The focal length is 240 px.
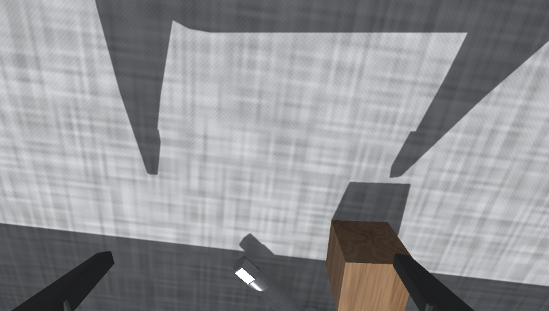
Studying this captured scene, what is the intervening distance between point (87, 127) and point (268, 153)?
0.275 feet

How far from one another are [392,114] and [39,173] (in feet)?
0.559

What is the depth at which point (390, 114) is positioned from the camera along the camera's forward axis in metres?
0.105

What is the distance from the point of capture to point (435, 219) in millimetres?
123

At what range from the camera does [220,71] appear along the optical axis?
0.101 metres

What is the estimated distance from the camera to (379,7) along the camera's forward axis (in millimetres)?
92

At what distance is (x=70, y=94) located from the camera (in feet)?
0.346

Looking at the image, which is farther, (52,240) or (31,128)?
(52,240)

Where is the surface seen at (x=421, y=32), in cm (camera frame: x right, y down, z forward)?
(5.8, -4.8, 9.4)

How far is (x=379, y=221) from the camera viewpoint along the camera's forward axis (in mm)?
124

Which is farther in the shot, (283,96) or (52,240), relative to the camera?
(52,240)

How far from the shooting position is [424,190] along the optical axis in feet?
0.385

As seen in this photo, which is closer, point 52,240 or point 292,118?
point 292,118

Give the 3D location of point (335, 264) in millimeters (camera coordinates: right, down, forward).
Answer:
(29, 51, 114)

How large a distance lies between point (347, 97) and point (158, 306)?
6.37 inches

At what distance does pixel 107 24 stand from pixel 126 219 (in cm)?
9.2

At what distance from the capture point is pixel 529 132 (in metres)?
0.107
